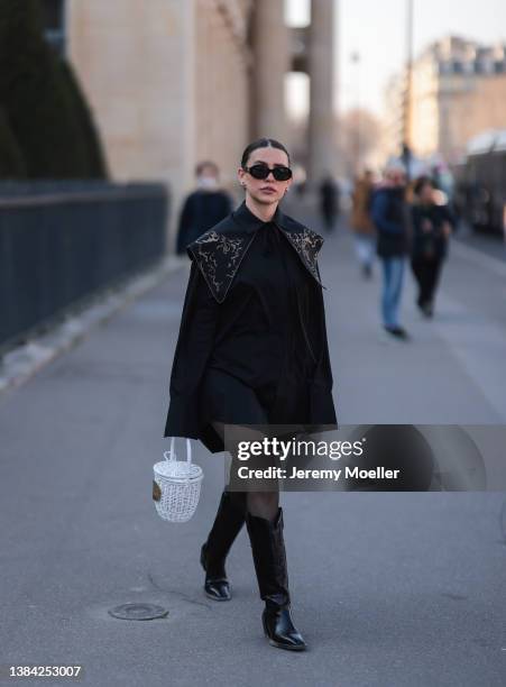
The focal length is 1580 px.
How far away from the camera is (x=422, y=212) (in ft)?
61.6

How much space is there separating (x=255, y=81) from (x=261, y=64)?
3.54 ft

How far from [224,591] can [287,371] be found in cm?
110

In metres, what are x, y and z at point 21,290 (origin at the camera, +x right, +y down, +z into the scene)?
(-2.00, -0.46, 13.70)

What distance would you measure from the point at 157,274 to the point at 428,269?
8511 mm

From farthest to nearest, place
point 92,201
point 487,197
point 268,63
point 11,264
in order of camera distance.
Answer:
point 268,63
point 487,197
point 92,201
point 11,264

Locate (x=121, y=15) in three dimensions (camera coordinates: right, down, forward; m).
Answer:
(-2.80, -6.99, 33.75)

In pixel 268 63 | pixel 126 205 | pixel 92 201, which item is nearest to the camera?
pixel 92 201

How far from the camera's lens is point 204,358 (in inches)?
218

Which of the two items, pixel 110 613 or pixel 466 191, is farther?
pixel 466 191

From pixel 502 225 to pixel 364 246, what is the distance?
2266 cm

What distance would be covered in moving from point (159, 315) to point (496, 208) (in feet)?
100

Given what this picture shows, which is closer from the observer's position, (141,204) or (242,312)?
(242,312)

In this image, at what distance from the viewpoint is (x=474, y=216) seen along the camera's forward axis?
53406 mm

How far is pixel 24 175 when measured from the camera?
1766cm

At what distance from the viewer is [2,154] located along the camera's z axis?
16984 millimetres

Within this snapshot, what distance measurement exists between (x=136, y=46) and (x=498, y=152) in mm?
18699

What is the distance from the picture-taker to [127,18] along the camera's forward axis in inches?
1330

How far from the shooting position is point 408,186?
1355 inches

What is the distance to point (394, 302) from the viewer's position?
1662 cm

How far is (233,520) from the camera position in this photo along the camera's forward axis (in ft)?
19.6

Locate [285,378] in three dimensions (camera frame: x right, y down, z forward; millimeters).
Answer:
(114, 123, 5535)

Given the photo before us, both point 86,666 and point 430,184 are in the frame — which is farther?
point 430,184
